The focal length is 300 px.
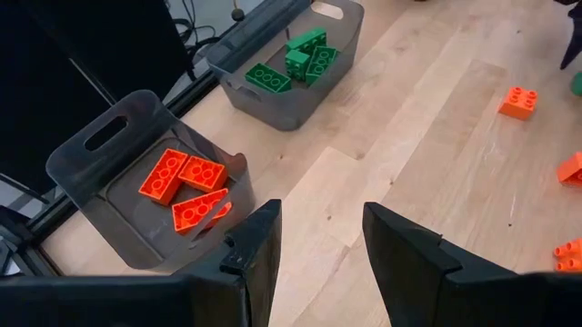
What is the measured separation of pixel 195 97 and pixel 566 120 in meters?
0.491

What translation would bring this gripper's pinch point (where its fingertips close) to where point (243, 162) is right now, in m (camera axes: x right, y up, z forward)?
(-0.060, 0.024, 0.183)

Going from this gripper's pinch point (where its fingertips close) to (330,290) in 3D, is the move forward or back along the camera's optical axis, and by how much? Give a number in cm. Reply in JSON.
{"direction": "forward", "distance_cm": 18.1}

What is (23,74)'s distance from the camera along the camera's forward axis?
104.0 cm

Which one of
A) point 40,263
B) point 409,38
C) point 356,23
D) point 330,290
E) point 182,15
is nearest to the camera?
point 330,290

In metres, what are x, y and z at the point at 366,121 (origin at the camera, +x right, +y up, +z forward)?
(0.096, 0.061, 0.391)

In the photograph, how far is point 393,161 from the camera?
0.357 metres

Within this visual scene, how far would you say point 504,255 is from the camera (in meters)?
0.290

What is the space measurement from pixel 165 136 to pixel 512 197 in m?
0.432

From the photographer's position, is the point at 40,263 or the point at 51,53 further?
the point at 51,53

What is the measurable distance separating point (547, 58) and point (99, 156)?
0.614 metres

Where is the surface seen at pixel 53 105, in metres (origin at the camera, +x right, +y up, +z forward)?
(-0.955, 0.243, 1.158)

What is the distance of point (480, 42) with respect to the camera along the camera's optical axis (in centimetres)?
44.6

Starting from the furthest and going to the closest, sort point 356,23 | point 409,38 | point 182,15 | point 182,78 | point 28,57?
point 182,15, point 182,78, point 28,57, point 409,38, point 356,23

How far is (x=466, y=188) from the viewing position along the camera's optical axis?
330mm

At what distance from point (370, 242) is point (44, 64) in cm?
140.2

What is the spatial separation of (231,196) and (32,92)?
4.143 ft

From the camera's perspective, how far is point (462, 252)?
0.215ft

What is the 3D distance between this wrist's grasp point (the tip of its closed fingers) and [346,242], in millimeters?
218

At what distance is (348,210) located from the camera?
0.331 metres

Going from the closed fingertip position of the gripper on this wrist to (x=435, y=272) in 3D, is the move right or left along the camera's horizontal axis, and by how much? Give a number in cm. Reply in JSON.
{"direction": "right", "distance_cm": 1.9}

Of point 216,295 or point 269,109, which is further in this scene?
point 269,109

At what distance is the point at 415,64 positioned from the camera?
1.429 feet

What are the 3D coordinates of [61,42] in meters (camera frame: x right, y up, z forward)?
(-0.838, 0.451, 1.052)

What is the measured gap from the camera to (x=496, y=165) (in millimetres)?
340

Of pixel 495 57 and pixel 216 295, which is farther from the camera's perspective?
pixel 495 57

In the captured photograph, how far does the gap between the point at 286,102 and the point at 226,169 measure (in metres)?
0.106
